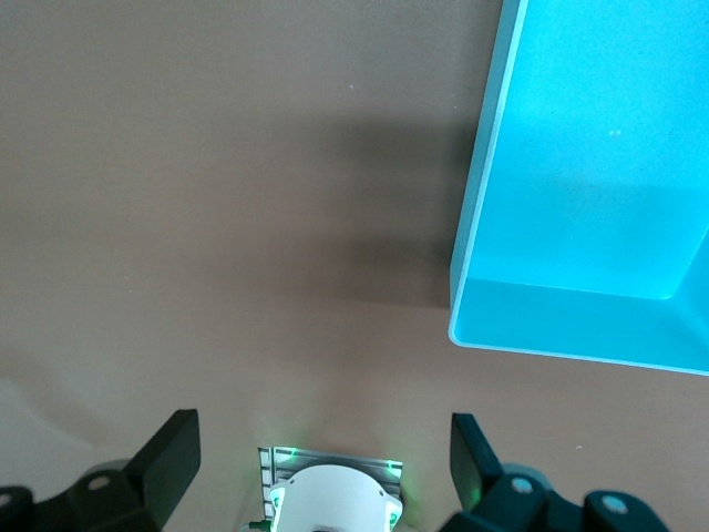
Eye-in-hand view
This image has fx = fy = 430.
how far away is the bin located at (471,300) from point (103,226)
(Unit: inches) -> ~14.9 in
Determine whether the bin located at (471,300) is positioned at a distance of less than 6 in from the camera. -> nope
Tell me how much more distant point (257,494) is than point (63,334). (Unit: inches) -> ~4.5 in
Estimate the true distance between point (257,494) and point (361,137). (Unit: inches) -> ~21.2 in
